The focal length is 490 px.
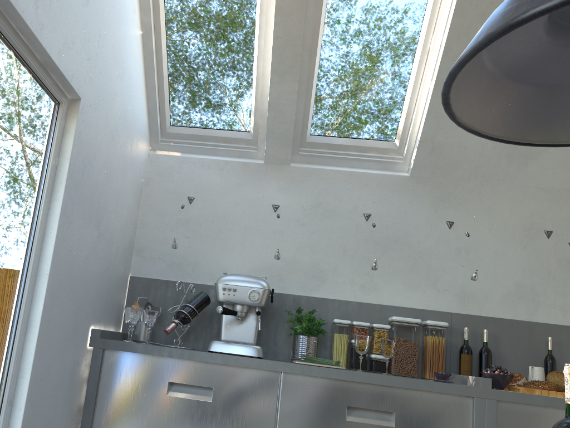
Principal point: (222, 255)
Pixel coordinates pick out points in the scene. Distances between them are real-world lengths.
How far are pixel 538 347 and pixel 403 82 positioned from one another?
1.82 m

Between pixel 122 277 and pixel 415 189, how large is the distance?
2.02m

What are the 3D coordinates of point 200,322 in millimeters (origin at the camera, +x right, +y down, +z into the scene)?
(-165, 438, 3167)

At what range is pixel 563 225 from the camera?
3112 mm

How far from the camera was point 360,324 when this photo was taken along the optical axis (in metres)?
2.95

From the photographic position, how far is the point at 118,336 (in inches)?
117

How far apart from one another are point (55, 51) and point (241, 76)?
1.52m

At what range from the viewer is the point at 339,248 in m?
3.20

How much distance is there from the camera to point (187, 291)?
2975mm

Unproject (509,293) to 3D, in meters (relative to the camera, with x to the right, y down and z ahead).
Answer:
(1.78, 0.24, 3.06)

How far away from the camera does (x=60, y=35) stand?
199cm

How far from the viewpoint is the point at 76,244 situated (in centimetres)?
236

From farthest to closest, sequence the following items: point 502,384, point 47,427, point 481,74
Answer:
point 502,384, point 47,427, point 481,74

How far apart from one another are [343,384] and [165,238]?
4.92ft

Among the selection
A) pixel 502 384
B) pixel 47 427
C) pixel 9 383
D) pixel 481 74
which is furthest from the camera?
pixel 502 384

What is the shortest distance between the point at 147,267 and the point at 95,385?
37.0 inches

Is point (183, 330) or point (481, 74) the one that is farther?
point (183, 330)

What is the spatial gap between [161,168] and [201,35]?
0.90m

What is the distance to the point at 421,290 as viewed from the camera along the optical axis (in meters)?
3.10

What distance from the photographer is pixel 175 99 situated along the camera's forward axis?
11.0ft

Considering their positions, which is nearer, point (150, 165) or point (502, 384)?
point (502, 384)

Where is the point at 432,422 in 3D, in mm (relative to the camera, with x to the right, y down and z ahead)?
(1034, 837, 2442)

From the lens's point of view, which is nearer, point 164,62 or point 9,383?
point 9,383
